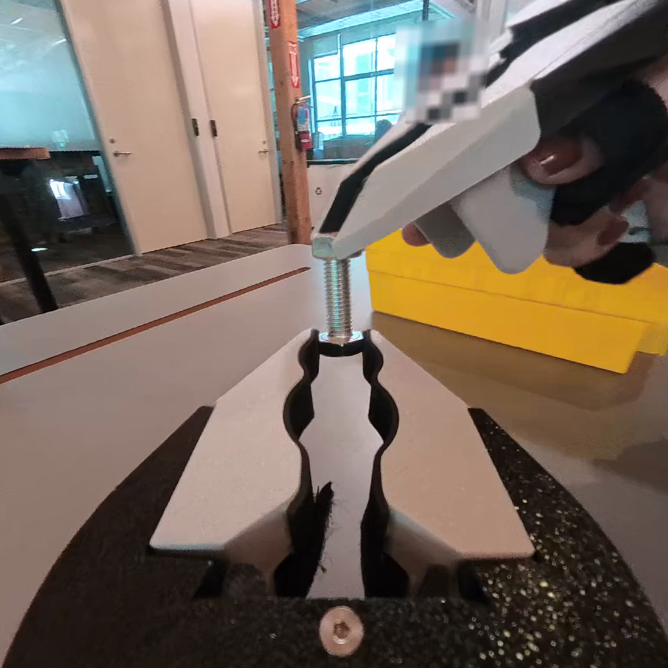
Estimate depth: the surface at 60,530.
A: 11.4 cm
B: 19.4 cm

B

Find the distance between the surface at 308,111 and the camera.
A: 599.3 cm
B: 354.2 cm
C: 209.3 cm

B

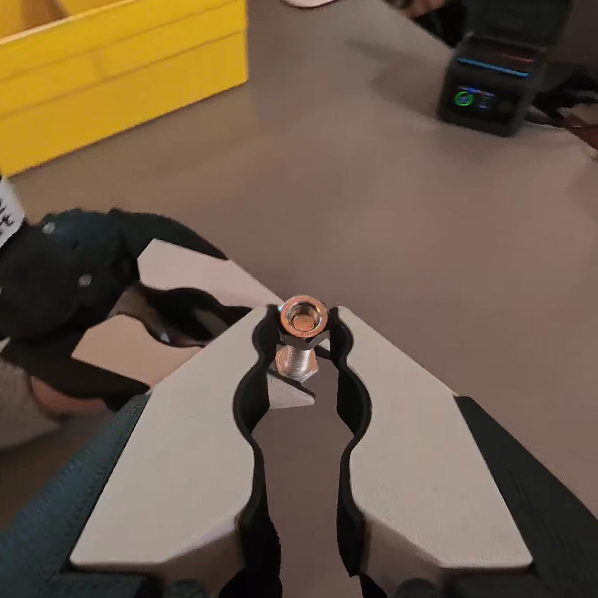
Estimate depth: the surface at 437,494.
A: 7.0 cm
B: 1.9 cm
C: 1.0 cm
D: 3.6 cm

A

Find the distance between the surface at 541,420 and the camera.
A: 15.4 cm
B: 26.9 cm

B

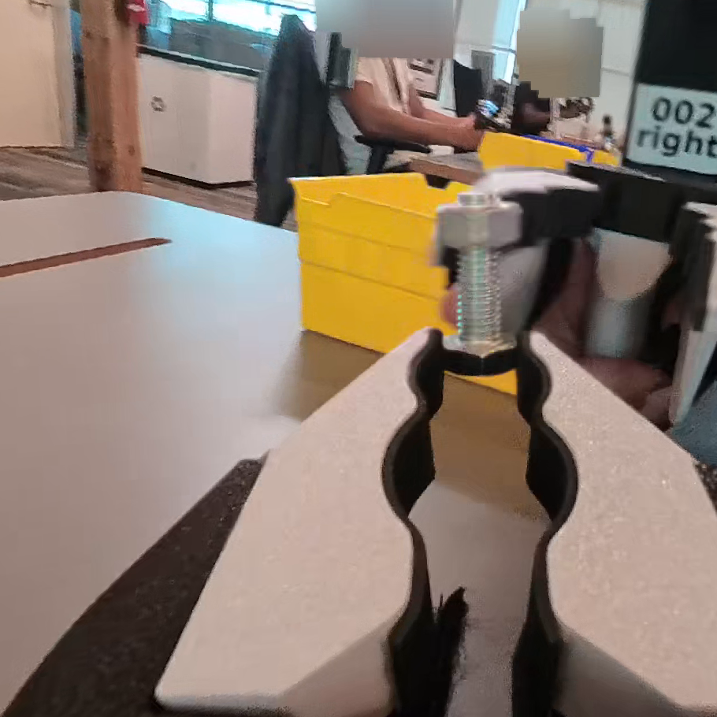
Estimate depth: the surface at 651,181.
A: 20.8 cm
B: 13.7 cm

A

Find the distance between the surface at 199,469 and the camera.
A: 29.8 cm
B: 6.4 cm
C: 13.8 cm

A

